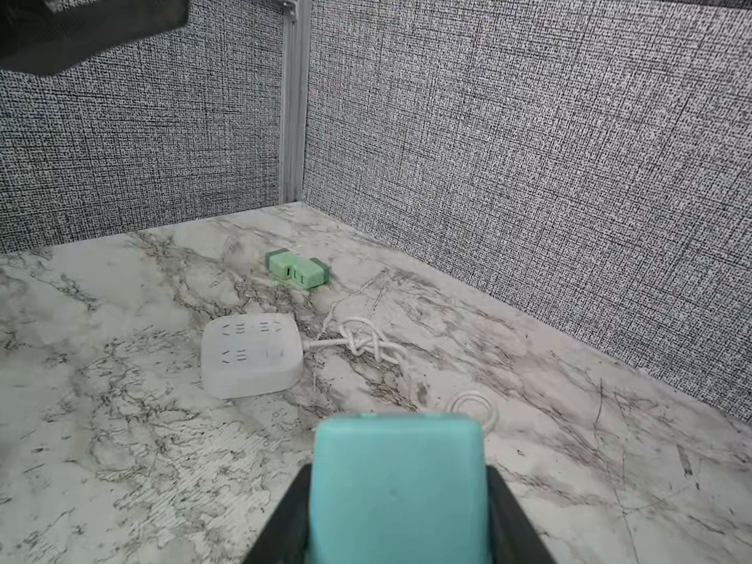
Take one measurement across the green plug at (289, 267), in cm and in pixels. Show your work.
True size ≈ 10.8 cm
Edge pixels: (265, 260), (328, 280)
Size in pixels = √((328 - 265)² + (280 - 260)²) = 66 px
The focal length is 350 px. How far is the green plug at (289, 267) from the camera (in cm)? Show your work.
Distance from the camera = focal length × true size / size in pixels = 350 × 10.8 / 66 = 57.3 cm
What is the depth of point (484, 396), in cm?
43.0
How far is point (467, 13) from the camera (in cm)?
55.9
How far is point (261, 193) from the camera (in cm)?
82.6
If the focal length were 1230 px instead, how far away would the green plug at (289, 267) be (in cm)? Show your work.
Distance from the camera = focal length × true size / size in pixels = 1230 × 10.8 / 66 = 201.3 cm
